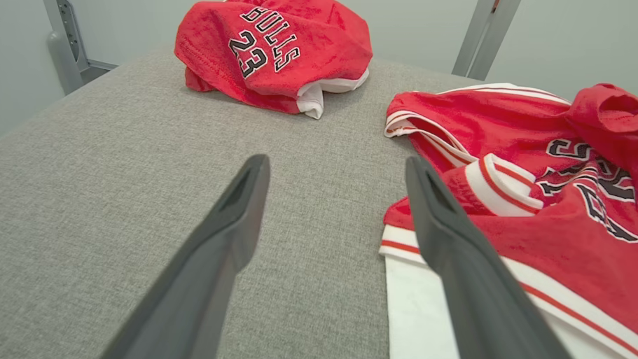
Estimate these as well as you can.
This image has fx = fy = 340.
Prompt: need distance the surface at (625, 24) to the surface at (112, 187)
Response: Straight line: 34.0 inches.

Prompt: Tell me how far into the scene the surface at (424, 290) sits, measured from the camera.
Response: Around 7.6 inches.

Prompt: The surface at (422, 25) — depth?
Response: Its depth is about 27.1 inches.

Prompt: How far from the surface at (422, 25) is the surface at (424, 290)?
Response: They're about 25.5 inches apart.

